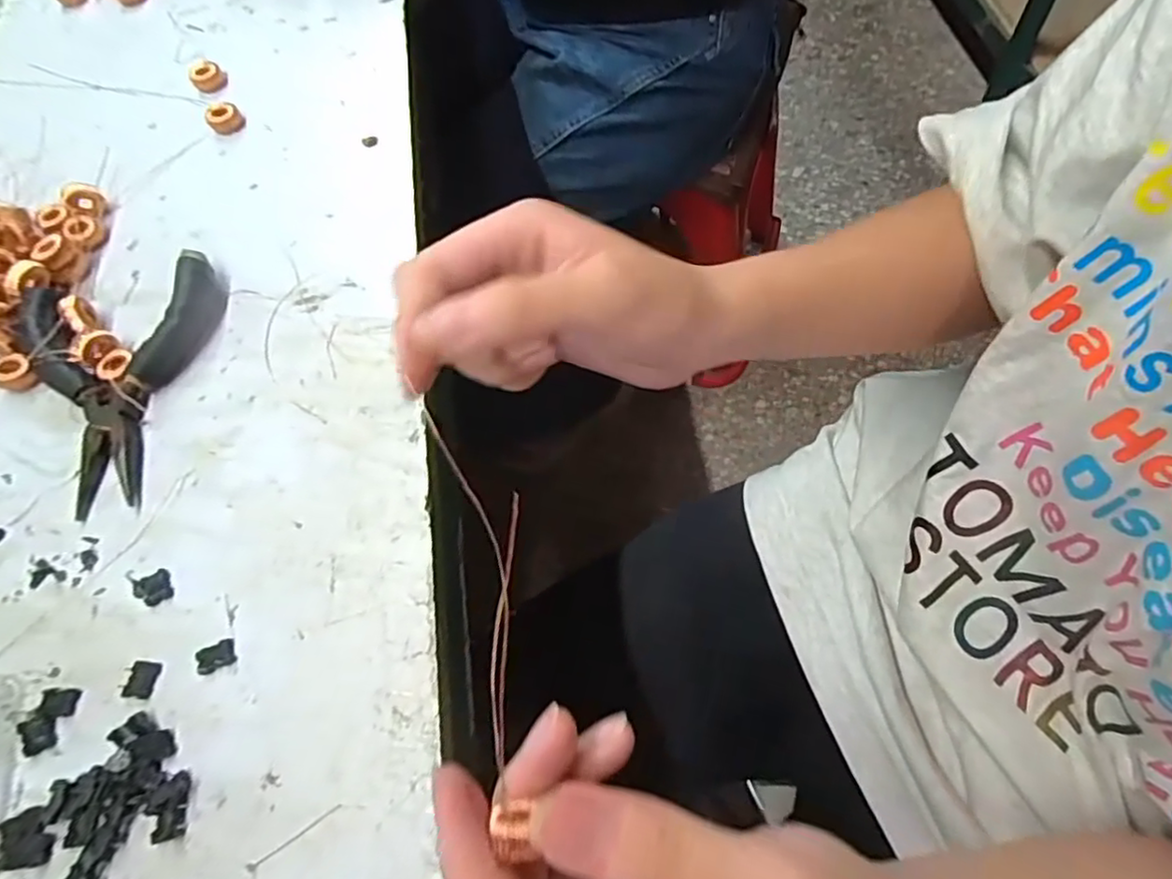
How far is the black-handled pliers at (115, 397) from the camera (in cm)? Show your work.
Edges: (27, 289), (85, 520)
Physical size across the view ≈ 10.9 cm
Apparent size = √((85 - 27)² + (520 - 289)²) = 238 px
Focal length ≈ 630 px
Depth = focal length · physical size / apparent size = 630 · 10.9 / 238 = 28.9 cm
